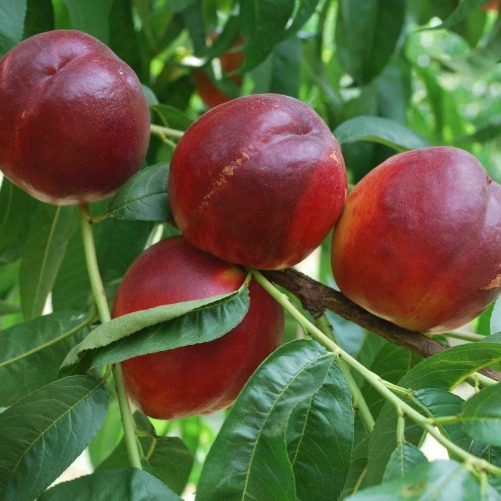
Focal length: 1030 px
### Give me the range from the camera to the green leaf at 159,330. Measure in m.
0.378 metres.

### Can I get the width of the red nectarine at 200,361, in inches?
2.6 inches.

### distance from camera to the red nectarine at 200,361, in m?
0.409 metres.

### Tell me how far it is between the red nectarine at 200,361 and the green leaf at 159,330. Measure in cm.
3.6 centimetres.

